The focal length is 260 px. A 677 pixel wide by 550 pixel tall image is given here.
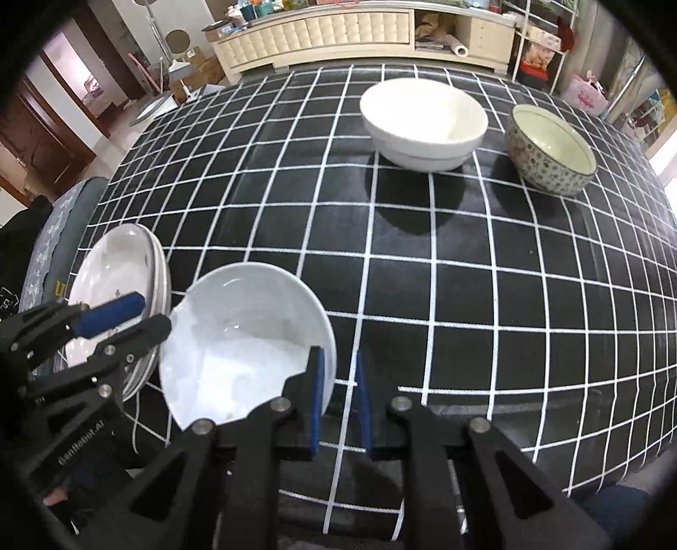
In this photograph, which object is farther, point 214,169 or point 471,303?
point 214,169

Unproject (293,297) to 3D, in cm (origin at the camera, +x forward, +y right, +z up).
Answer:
(14.6, -2.6, -0.6)

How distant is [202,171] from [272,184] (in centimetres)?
11.4

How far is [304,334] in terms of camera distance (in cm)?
15.7

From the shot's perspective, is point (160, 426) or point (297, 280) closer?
point (297, 280)

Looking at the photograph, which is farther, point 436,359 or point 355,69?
point 355,69

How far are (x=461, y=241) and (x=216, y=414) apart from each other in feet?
0.716

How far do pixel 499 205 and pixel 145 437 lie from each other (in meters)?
0.398

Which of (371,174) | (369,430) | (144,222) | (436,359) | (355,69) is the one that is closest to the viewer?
(369,430)

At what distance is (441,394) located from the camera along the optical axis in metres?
0.154

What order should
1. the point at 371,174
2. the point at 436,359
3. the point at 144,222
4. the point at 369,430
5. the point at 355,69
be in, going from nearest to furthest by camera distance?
the point at 369,430 → the point at 436,359 → the point at 371,174 → the point at 144,222 → the point at 355,69

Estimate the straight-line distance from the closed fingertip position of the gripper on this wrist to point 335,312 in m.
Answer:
0.057

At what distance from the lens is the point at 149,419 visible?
0.172 meters

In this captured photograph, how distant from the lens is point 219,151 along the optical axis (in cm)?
27.1

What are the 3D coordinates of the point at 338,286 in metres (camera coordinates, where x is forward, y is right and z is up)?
(0.189, 0.000, 0.001)

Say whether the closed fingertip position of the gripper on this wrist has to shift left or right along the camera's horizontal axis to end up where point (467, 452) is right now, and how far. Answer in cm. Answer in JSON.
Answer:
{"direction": "right", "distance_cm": 3.6}

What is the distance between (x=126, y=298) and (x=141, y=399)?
12.9 centimetres

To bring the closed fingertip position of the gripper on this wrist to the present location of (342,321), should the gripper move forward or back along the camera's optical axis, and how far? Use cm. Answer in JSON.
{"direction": "forward", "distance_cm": 5.1}

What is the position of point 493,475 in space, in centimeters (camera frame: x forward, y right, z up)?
(4.2, 3.8, -4.6)

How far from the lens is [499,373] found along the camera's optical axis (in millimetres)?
150

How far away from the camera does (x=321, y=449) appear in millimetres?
152

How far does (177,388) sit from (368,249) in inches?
6.62

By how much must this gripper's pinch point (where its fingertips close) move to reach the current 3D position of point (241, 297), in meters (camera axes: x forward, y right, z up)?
(0.028, -0.064, 0.030)

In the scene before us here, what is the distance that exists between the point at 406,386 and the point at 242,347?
4.53 inches

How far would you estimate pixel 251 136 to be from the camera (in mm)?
269

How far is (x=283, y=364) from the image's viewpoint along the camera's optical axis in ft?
0.544

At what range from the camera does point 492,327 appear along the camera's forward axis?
0.531 feet
